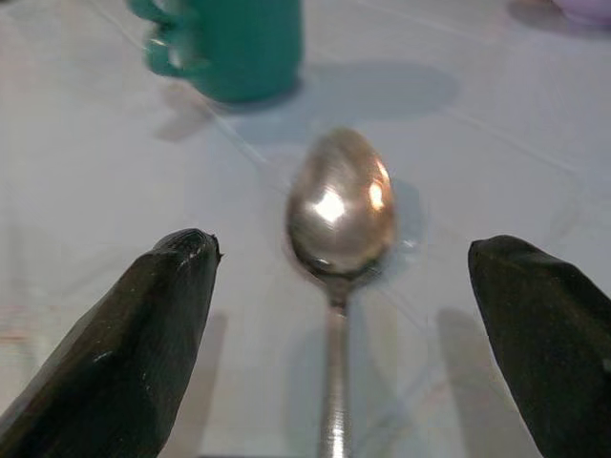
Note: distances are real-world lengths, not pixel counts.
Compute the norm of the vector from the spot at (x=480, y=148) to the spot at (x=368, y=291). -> 3.8 inches
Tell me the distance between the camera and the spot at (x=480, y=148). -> 7.1 inches
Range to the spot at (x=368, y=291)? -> 5.1 inches
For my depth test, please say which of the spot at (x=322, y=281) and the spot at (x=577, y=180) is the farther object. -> the spot at (x=577, y=180)
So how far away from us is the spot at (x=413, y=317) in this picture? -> 4.8 inches
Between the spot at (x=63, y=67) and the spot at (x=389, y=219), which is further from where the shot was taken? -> the spot at (x=63, y=67)
